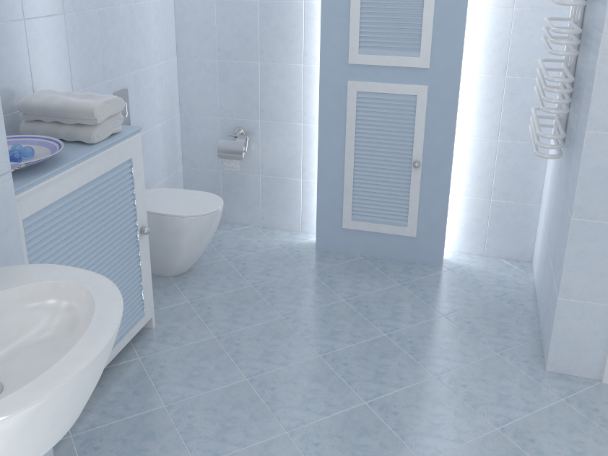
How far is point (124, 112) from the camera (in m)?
3.175
